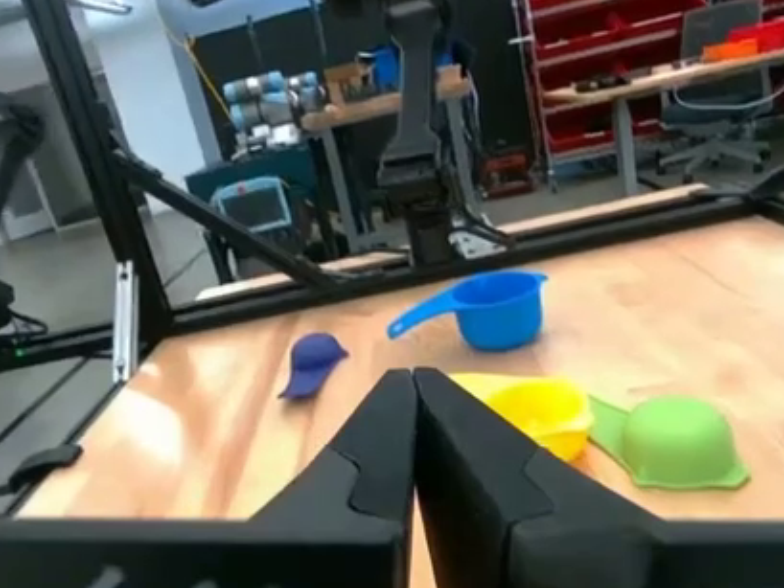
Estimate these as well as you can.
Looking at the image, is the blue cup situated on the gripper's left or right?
right
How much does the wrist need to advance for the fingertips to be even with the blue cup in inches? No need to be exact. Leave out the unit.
15
